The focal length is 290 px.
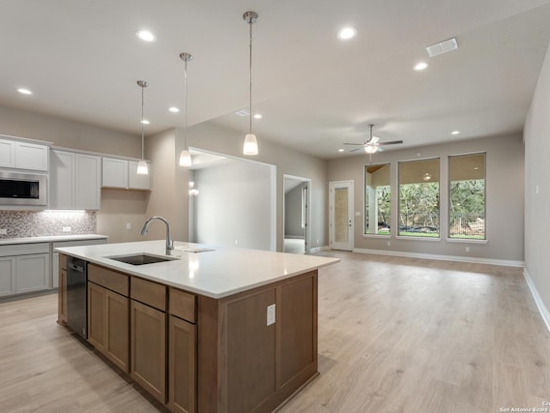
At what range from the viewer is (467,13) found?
7.59 feet

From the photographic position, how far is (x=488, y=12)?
2295mm

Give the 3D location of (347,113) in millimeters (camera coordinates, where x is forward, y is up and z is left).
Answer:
(5366, 1694, -1323)

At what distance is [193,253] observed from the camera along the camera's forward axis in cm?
288

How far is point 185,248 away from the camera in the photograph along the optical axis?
3345 millimetres

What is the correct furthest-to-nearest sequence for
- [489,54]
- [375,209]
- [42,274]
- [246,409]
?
[375,209]
[42,274]
[489,54]
[246,409]

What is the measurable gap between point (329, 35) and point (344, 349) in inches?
113

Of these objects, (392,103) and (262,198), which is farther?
(262,198)

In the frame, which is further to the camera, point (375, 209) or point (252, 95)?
point (375, 209)

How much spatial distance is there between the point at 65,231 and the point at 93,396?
153 inches

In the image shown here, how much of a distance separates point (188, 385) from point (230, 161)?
789 centimetres

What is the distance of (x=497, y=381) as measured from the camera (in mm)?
2235

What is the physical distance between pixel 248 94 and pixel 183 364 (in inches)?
131

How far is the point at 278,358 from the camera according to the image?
6.33 ft

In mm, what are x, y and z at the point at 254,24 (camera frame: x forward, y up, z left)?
(2497, 1546, 173)

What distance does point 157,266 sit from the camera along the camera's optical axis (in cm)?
222

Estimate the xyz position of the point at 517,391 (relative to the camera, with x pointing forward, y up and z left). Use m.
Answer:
(2.12, -1.33, -1.74)

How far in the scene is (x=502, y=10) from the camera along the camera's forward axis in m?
2.27

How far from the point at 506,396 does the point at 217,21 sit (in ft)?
11.8

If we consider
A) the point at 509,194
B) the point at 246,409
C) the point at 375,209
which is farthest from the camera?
the point at 375,209

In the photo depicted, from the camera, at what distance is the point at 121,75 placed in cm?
345

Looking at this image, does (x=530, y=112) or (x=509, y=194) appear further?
(x=509, y=194)

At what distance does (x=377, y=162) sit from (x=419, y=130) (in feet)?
7.98
